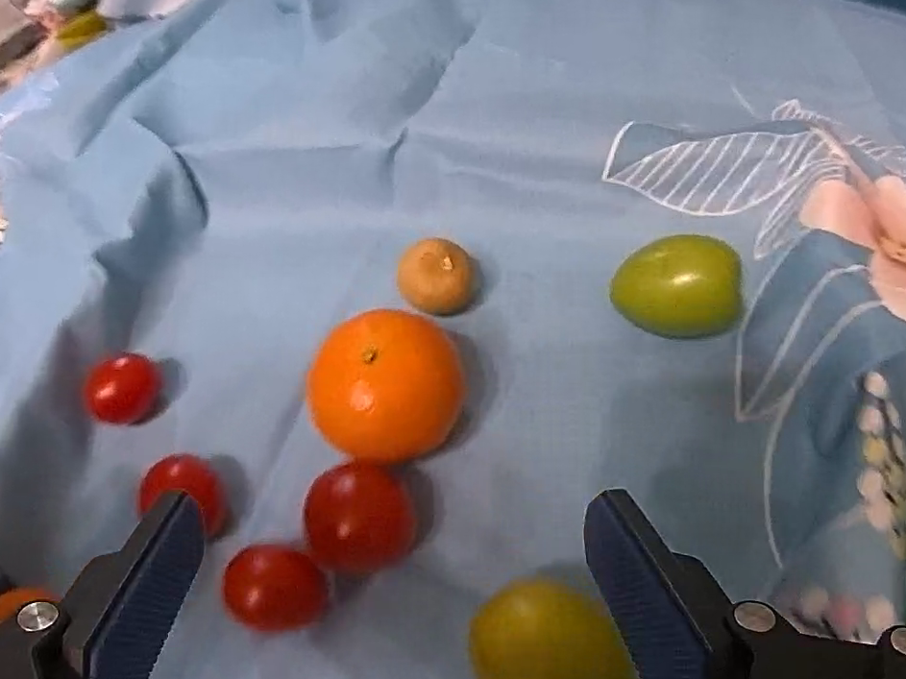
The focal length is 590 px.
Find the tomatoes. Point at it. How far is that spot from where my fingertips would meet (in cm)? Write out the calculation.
Where the fingertips would meet: pixel (399, 500), depth ≈ 12.9 cm
Tomatoes: pixel (360, 518), depth ≈ 15.0 cm
Ahead = object depth - fingertip depth = 15.0 - 12.9 = 2.1 cm
Right of the fingertips ≈ -1.0 cm
Down from the fingertips ≈ 1.1 cm
Total distance = √(ahead² + right² + down²) = √(2.1² + (-1.0)² + 1.1²) = 2.6 cm
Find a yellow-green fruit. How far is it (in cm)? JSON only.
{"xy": [550, 661], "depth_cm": 11.2}
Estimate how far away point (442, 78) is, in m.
0.275
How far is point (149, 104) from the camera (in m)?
0.338
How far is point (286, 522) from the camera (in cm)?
17.7
